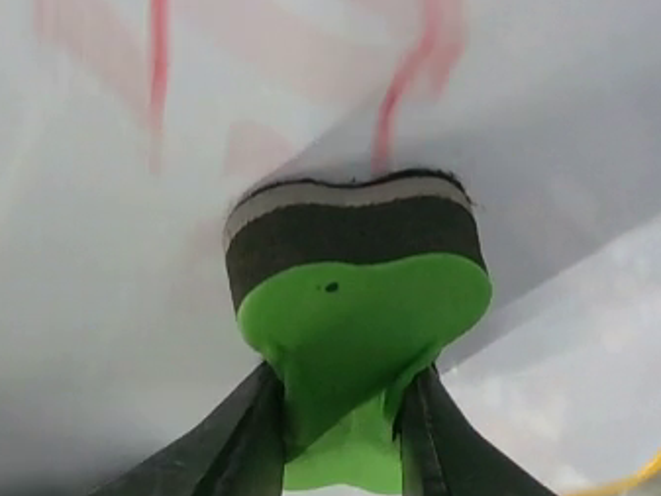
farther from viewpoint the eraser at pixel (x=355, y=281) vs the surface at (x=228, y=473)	The eraser at pixel (x=355, y=281)
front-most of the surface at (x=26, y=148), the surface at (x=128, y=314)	The surface at (x=26, y=148)
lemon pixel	Lemon not visible
